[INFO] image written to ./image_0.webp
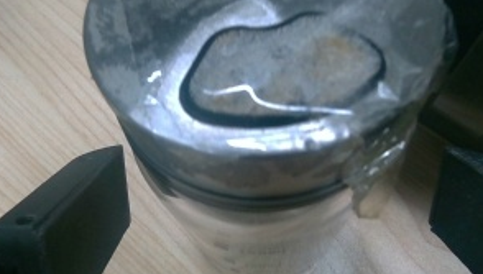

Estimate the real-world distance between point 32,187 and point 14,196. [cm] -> 0.8cm
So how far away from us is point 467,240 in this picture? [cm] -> 8.0cm
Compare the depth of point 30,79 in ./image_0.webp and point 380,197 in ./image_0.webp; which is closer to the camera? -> point 380,197 in ./image_0.webp
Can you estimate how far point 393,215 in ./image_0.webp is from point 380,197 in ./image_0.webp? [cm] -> 0.8cm
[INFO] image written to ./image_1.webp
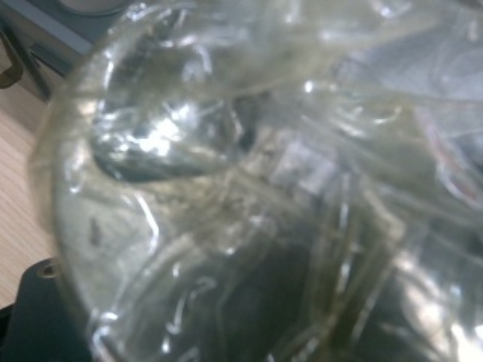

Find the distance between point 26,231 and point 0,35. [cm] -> 15.8cm
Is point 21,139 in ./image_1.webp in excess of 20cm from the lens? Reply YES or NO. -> YES
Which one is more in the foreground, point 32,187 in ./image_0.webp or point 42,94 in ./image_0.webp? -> point 32,187 in ./image_0.webp
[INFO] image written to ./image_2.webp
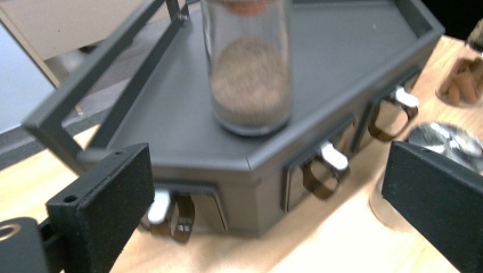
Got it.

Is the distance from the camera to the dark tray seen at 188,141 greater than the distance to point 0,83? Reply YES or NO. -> NO
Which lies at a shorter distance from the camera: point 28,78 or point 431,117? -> point 431,117
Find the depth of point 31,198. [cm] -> 32.4cm
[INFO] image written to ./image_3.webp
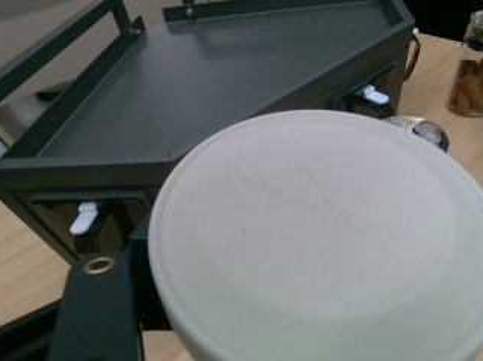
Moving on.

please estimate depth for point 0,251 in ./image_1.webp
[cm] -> 26.7cm
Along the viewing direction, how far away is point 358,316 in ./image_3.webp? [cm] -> 5.6cm
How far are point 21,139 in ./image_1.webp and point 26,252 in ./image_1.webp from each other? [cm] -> 11.5cm
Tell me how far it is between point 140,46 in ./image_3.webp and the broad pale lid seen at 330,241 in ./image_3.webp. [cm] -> 42.8cm
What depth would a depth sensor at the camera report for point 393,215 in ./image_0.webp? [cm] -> 12.9cm
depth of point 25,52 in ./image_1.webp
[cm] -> 24.6cm
